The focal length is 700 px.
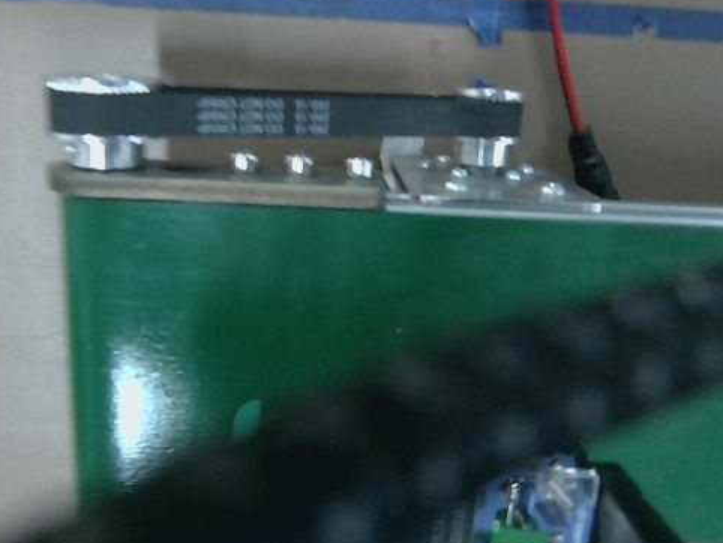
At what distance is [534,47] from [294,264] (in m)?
0.12

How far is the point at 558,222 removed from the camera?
169mm

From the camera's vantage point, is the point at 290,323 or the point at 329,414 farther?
the point at 290,323

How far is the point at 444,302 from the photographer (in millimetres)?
173

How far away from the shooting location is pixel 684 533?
202 millimetres

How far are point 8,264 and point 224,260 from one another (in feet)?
0.38

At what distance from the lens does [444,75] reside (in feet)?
0.74

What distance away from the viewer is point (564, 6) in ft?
0.72

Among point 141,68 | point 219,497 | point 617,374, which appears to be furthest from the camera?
point 141,68

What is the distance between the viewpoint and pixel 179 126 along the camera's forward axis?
16.2cm

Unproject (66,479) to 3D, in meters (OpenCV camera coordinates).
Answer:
(-0.113, 0.080, 0.267)

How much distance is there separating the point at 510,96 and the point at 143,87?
0.319 feet

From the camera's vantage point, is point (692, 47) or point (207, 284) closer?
point (207, 284)

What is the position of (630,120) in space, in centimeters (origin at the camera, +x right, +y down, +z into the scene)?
(9.0, -5.1, 23.4)

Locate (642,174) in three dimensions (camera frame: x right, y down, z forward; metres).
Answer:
(0.096, -0.033, 0.240)

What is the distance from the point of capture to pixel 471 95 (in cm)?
19.0

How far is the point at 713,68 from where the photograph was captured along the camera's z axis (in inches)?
9.05

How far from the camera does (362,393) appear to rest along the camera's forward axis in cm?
14.4

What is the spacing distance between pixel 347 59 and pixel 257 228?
0.08m

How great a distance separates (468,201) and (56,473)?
0.644ft

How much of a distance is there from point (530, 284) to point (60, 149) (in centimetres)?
15.7

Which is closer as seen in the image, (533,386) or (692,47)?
(533,386)

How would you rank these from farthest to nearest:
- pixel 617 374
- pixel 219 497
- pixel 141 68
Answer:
pixel 141 68 → pixel 617 374 → pixel 219 497
